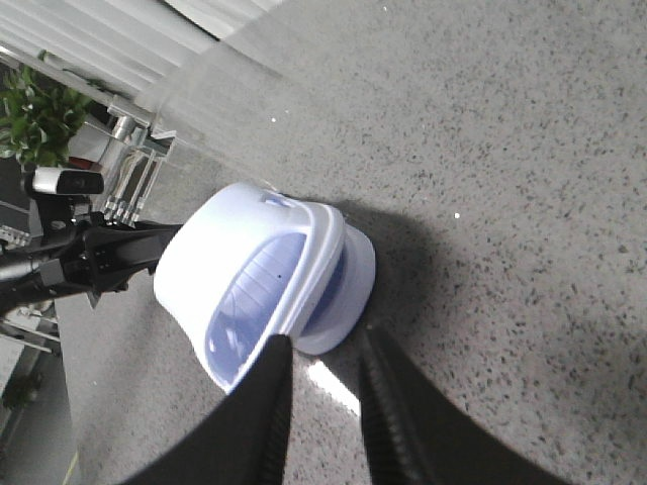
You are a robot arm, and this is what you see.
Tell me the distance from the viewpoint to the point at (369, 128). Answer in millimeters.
357 mm

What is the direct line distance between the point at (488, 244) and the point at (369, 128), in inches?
6.2 in

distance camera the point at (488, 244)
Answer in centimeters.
23.0 cm

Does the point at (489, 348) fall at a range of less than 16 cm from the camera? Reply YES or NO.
NO

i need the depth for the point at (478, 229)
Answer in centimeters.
23.8 cm

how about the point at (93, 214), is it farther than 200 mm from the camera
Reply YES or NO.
YES

